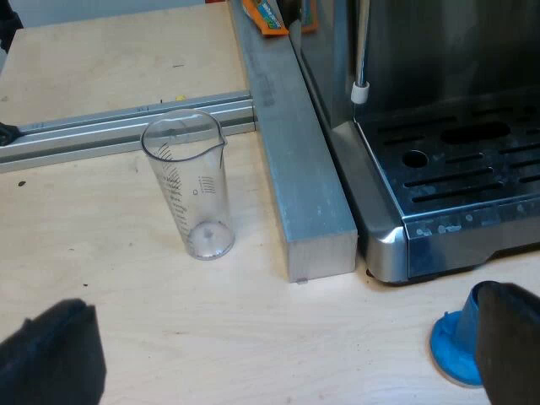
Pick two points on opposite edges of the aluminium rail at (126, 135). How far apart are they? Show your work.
Actual span ≈ 4.0 cm
Endpoints: (122, 109), (129, 151)
Span in the image = √((129 − 122)² + (151 − 109)²) = 43 px
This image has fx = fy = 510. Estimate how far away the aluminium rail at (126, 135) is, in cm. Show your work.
Depth = focal length × actual span / span in the image = 510 × 4.0 / 43 = 47.4 cm
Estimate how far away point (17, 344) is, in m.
0.092
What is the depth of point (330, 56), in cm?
40.2
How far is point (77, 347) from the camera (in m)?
0.104
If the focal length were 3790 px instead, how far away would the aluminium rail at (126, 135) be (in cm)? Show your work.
Depth = focal length × actual span / span in the image = 3790 × 4.0 / 43 = 352.6 cm
